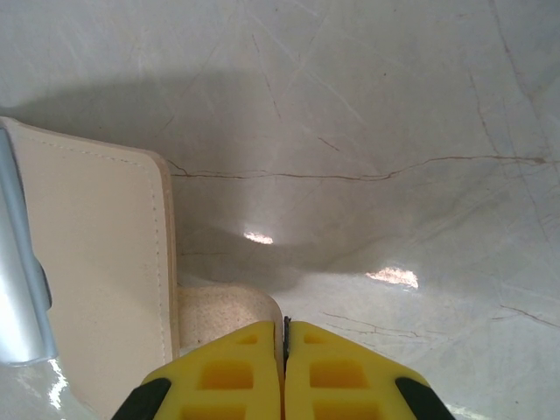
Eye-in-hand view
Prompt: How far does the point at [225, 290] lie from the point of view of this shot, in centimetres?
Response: 10.5 centimetres

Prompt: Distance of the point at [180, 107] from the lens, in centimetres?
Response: 9.9 centimetres

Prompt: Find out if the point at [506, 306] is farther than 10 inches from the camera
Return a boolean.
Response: false

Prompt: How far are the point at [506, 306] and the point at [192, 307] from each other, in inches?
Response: 3.7 inches

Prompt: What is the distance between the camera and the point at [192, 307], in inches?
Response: 4.0 inches

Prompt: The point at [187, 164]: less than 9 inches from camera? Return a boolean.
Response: true

